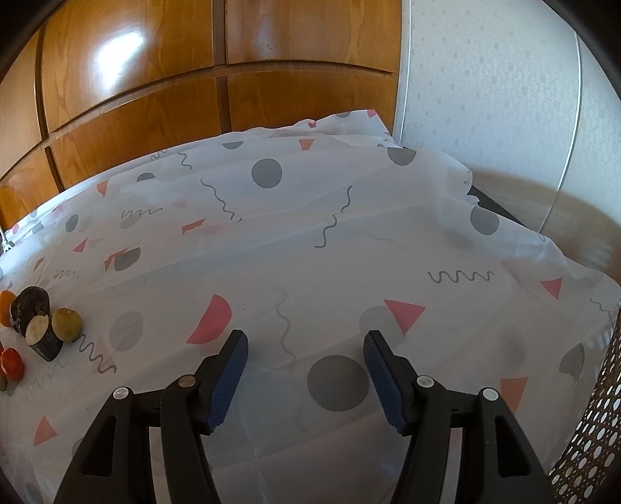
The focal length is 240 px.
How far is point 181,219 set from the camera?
0.713 feet

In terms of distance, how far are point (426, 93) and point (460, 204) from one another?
379 mm

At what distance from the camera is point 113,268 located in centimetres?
16.3

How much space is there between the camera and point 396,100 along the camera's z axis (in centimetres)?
43.7

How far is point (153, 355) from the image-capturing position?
4.48 inches

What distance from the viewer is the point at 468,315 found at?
0.13m

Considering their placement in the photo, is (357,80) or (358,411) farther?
(357,80)

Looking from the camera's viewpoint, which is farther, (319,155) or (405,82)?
(405,82)

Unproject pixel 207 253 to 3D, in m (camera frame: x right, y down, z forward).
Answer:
(-0.076, -0.014, 0.176)

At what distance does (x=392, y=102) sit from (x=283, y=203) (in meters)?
0.46

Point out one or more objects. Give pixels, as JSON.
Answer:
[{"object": "woven chair", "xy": [590, 446]}]

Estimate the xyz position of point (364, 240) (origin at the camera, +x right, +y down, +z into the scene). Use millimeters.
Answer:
(47, -24, 184)

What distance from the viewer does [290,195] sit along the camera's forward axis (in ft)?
0.73

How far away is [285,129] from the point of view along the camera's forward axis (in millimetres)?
375

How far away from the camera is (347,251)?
17.6 cm

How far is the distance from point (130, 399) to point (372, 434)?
0.329 feet

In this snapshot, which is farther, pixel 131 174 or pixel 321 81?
pixel 321 81

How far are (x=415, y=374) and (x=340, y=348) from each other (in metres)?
0.05
